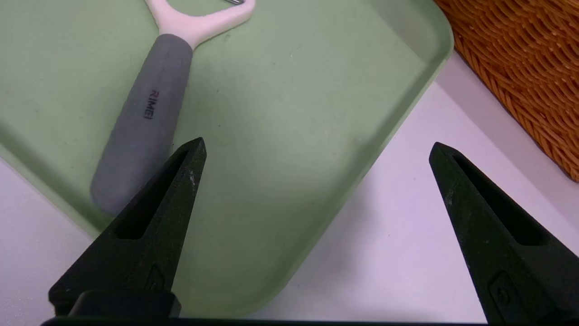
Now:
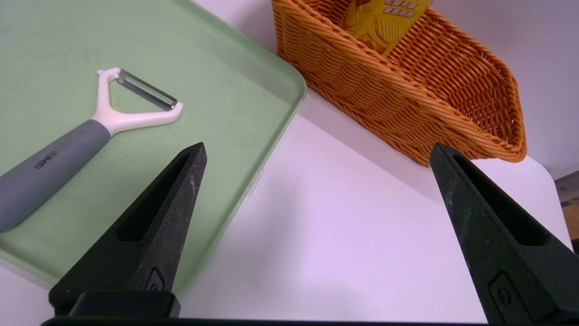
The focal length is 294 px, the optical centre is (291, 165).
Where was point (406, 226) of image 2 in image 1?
hidden
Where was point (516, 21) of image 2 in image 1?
out of view
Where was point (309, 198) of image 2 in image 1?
[431, 198]
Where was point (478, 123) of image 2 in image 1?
out of view
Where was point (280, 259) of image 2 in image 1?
[387, 273]
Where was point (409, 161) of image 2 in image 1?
[558, 172]
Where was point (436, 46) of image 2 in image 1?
out of view
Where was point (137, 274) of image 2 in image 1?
on the gripper
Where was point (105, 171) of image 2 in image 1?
[189, 108]
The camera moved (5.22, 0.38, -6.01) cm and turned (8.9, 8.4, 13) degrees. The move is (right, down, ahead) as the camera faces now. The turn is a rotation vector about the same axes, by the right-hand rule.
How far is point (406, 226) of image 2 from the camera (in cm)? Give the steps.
Match in image 1: hidden, so can't triangulate
Estimated depth ~ 28.2 cm
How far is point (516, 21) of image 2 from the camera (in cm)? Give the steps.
Match in image 1: out of view, so can't triangulate
Estimated depth ~ 35.0 cm
